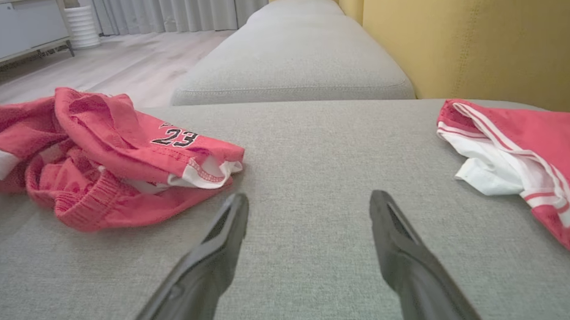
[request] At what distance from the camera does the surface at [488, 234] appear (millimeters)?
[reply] Around 206 millimeters.
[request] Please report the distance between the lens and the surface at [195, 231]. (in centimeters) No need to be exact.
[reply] Around 23 centimeters.
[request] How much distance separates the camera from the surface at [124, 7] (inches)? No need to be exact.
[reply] Around 148 inches.
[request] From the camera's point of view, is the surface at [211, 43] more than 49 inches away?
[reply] Yes.
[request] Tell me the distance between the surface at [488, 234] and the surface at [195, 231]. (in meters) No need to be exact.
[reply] Around 0.22 meters.
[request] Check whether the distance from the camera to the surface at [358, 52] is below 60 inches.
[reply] Yes.
